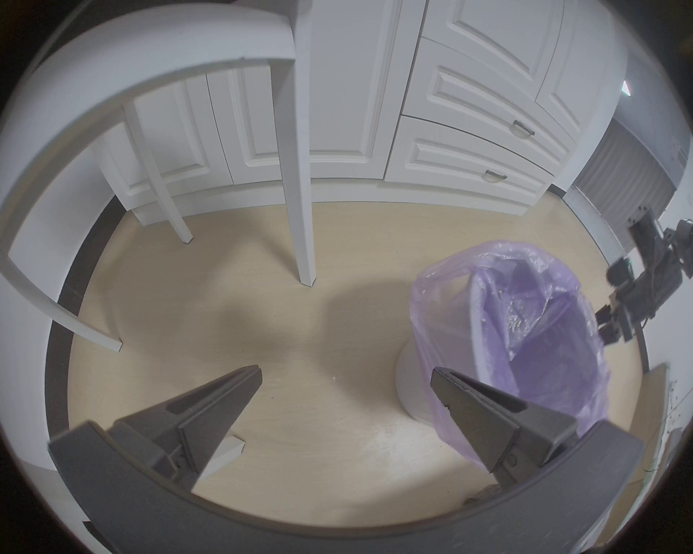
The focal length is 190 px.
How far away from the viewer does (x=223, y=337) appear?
1.003 ft

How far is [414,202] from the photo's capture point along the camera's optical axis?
578 millimetres

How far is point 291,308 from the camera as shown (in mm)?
353

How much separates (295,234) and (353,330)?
20.0 cm

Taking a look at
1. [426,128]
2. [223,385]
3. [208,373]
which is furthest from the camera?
[426,128]

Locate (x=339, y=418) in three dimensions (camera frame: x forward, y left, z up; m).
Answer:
(0.259, 0.011, -0.227)

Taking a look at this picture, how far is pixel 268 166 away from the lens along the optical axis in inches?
15.50

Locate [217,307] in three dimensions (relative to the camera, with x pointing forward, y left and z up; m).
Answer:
(0.334, 0.263, -0.060)

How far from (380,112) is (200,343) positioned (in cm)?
60.2

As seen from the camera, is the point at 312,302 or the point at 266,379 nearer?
the point at 266,379

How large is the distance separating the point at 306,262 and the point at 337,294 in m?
0.102

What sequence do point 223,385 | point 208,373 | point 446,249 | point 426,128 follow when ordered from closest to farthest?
1. point 223,385
2. point 208,373
3. point 426,128
4. point 446,249

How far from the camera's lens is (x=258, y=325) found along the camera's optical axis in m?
0.328

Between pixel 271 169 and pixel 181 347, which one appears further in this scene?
pixel 271 169

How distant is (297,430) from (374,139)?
1.987 ft

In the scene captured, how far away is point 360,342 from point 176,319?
38.6cm

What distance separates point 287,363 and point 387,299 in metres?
0.230

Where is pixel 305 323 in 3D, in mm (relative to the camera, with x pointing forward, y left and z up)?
(340, 77, -86)

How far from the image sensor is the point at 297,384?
0.924 feet

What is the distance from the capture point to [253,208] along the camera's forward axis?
19.53 inches

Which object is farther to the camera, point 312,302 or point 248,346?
point 312,302

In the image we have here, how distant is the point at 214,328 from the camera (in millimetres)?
311

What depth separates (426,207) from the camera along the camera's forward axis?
1.906 ft
